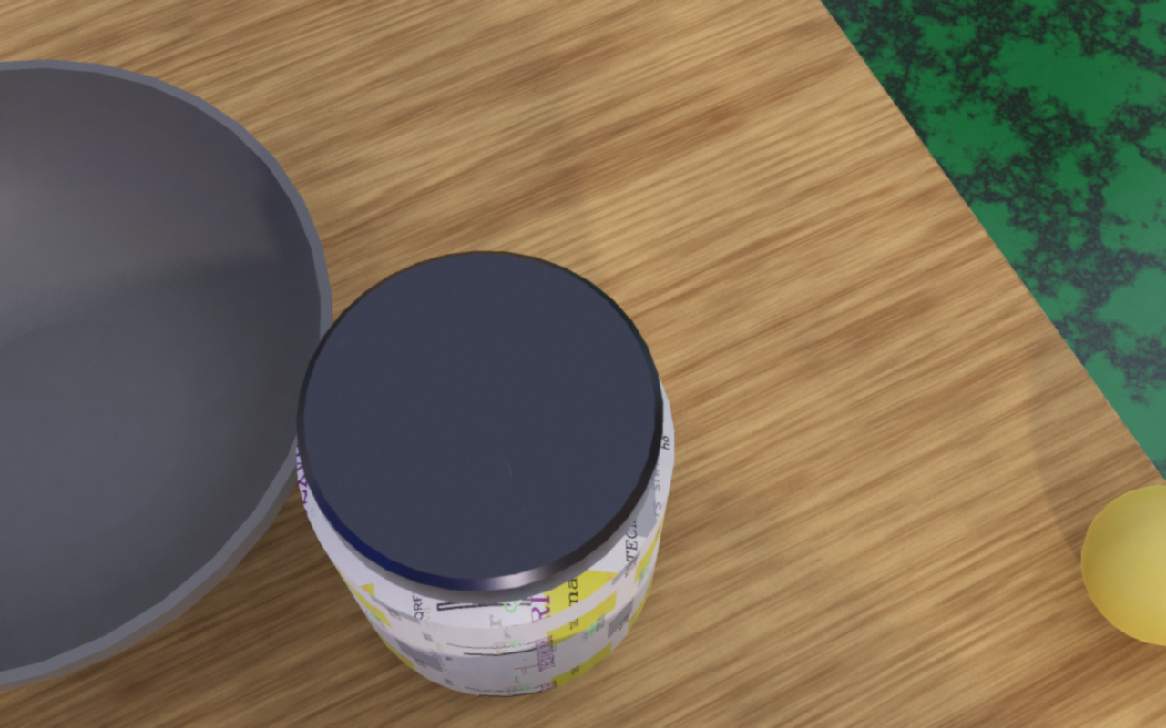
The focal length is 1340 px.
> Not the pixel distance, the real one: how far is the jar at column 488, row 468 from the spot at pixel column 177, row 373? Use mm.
Looks like 160 millimetres.
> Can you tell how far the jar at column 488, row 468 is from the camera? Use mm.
The camera is 282 millimetres from the jar at column 488, row 468.
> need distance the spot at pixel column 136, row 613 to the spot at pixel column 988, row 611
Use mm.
My estimate is 233 millimetres.
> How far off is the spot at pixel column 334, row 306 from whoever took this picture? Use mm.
About 418 millimetres from the camera.
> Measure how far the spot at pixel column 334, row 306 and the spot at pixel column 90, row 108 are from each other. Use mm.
The distance is about 91 millimetres.
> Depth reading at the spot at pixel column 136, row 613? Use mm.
I'd say 353 millimetres.
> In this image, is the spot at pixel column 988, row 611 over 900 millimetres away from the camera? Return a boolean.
False
